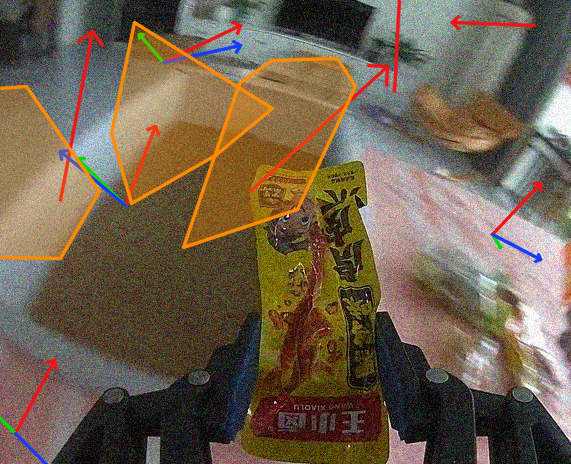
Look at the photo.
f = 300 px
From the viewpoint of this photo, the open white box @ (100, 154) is 32.9 centimeters away.
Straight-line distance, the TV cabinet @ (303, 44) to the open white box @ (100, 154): 263.1 centimeters.
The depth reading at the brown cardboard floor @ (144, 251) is 31.5 centimeters.
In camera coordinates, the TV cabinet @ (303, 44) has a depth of 235.9 centimeters.
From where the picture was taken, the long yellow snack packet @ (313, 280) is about 11.9 centimeters away.
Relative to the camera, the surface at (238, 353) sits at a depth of 8.8 centimeters.
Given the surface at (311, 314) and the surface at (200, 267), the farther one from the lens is the surface at (200, 267).
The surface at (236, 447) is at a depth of 20.7 centimeters.
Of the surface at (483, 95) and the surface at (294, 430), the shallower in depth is the surface at (294, 430).
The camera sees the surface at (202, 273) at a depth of 31.6 centimeters.
